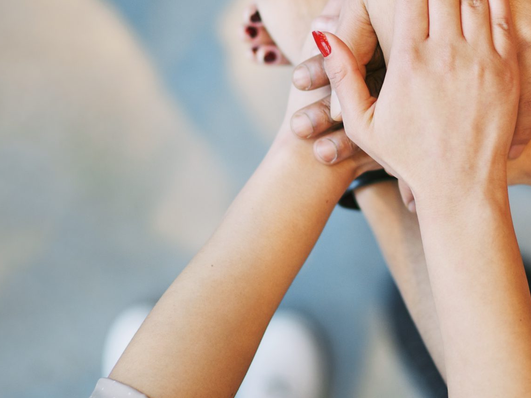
The distance between the lens and the white sneaker at column 123, row 334 is 764 mm.
